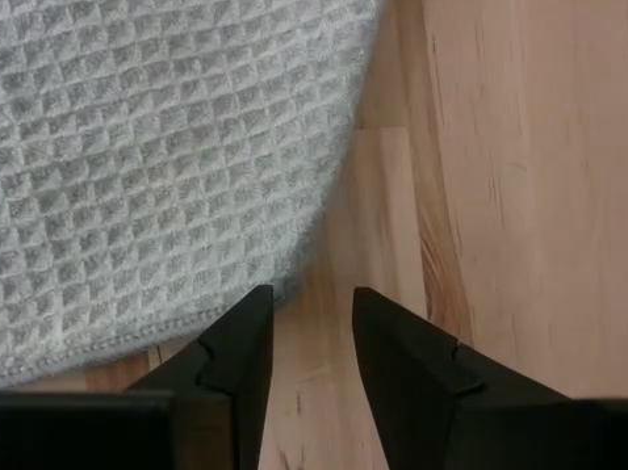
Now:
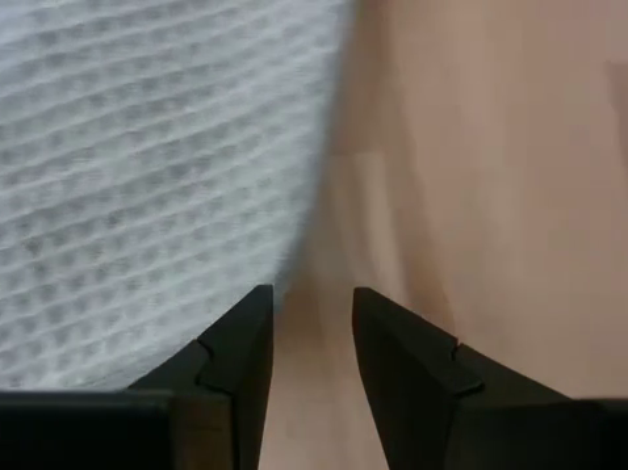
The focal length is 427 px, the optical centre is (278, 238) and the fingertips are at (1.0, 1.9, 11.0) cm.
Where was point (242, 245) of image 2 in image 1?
[263, 214]
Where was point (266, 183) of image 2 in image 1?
[291, 152]
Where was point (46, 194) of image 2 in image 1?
[63, 148]
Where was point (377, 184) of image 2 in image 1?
[402, 160]
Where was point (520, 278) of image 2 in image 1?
[539, 274]
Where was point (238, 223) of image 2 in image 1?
[260, 192]
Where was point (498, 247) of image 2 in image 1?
[519, 239]
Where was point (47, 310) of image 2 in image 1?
[57, 267]
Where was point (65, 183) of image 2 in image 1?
[83, 137]
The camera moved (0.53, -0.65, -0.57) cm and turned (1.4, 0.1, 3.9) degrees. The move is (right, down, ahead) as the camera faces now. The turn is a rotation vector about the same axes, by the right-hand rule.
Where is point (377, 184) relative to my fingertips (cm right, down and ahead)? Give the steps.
Same point in image 1: (402, 160)
Lens distortion: small
Without the rotation = (402, 160) rotated by (-1.4, -0.1, -3.9) degrees = (395, 163)
Disparity in y = 163 - 184 = -21 px
Pixels from centre = 163 - 238 = -75 px
Depth = (focal length * move down - pixels from centre * move ahead) / disparity = (427 * (-0.65) - (-75) * (-0.57)) / (-21) = (-277.55 - 42.75) / (-21) = -320.3 / (-21) = 15.3 cm
Right of the camera = (x - centre x) * depth / focal length = (377 - 278) * 15.3 / 427 = 3.5 cm
Down from the camera = (y - centre y) * depth / focal length = (184 - 238) * 15.3 / 427 = -1.9 cm
From the fingertips = (right, down, depth) - fingertips = (3.5, -1.9, 15.3) - (1.0, 1.9, 11.0) = (2.5, -3.8, 4.3) cm
Would closing now pinch that exact spot? no
